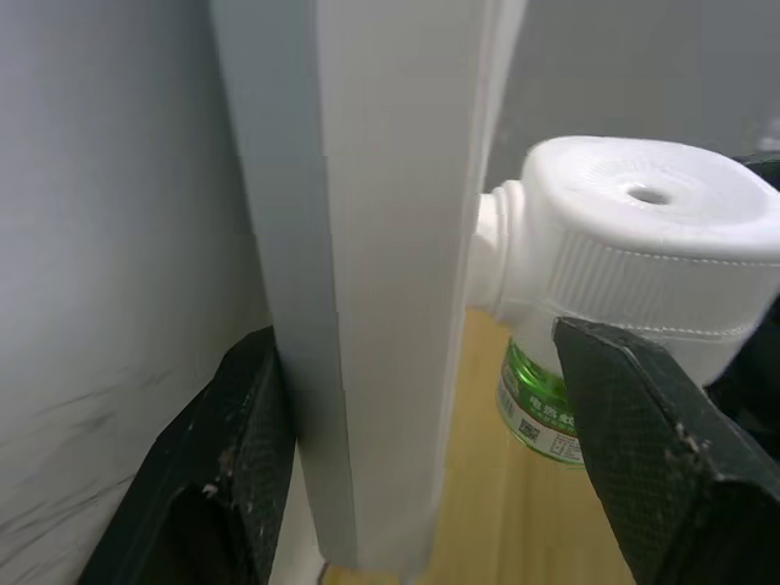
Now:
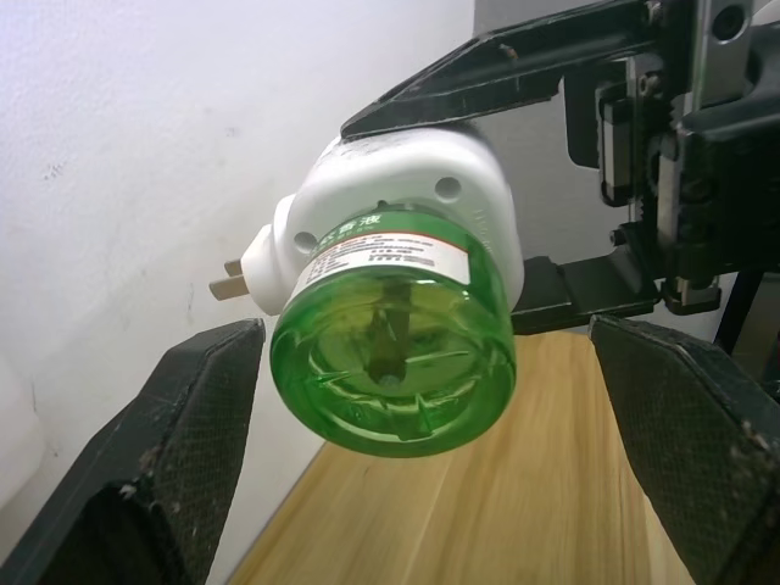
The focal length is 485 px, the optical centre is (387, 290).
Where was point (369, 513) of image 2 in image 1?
[464, 455]
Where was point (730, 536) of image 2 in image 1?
on the gripper
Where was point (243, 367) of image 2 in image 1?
on the gripper
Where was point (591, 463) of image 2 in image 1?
hidden
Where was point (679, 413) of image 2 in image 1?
on the gripper
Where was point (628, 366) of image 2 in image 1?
on the gripper
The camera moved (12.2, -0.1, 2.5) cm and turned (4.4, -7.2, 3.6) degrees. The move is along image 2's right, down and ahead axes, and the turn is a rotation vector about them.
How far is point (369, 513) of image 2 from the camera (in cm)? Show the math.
In image 1: (464, 455)
Lens distortion: small
Without the rotation = (464, 455) rotated by (-4.4, 7.2, -3.6) degrees = (544, 496)
Disparity in x = 544 − 369 = 175 px
Pixels from centre = 544 − 387 = 157 px
Depth = (focal length × move right − pixels from centre × move ahead) ÷ disparity = (485 × 12.2 − 157 × 2.5) ÷ 175 = (5917 − 392.5) ÷ 175 = 5524.5 ÷ 175 = 31.6 cm
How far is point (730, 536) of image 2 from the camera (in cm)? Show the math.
In image 1: it moves with the camera, so can't triangulate
Estimated depth ≈ 6.2 cm
